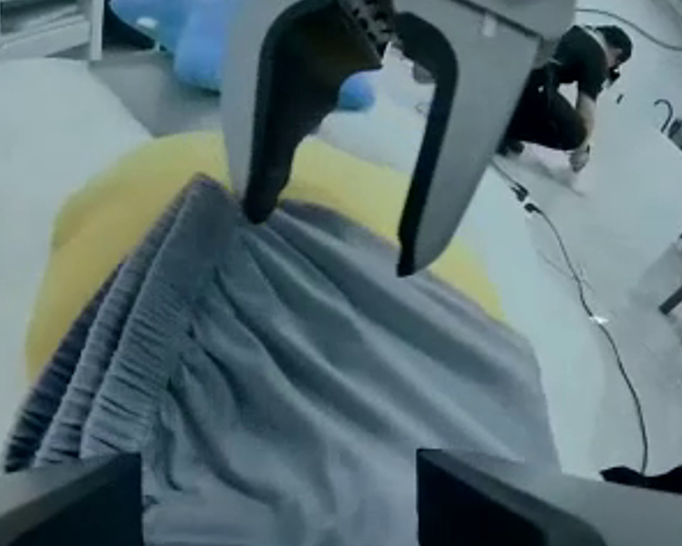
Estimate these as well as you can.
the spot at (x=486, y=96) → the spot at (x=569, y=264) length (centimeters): 120.3
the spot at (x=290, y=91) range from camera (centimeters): 13.9
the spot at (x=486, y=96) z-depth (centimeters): 10.6
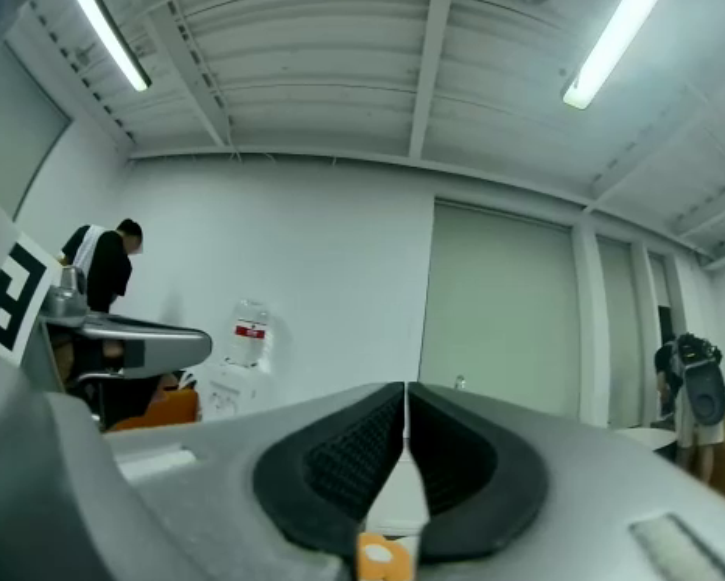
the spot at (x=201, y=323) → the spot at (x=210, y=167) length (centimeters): 150.4
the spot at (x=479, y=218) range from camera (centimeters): 191.3
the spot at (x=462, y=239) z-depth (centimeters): 187.5
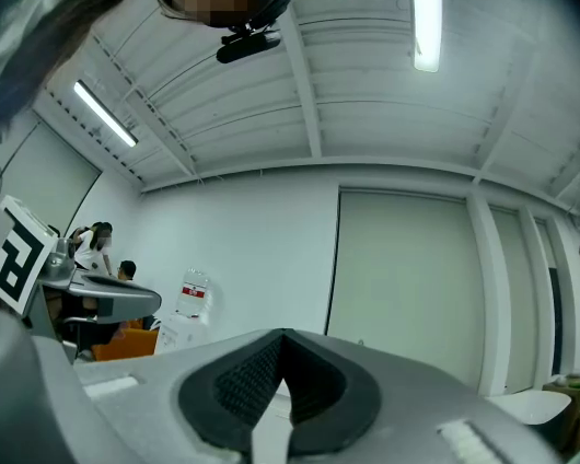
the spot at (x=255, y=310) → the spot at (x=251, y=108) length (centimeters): 188.1
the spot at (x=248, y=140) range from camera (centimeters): 176.7
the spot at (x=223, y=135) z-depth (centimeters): 173.0
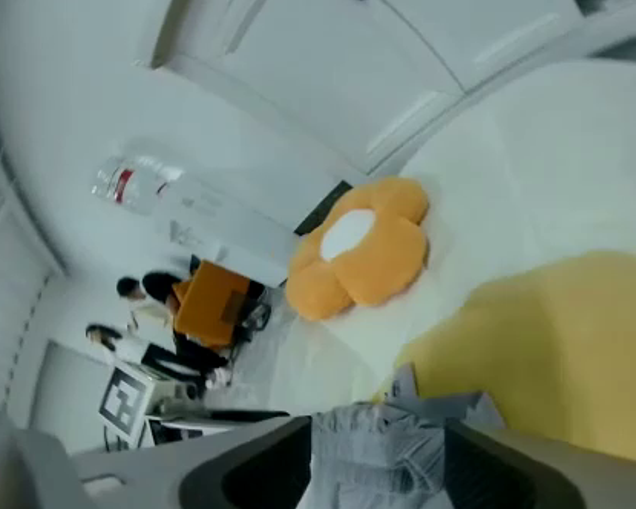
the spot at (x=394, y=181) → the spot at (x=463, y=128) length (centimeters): 16.0
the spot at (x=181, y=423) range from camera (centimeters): 16.3
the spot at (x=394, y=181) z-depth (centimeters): 38.7
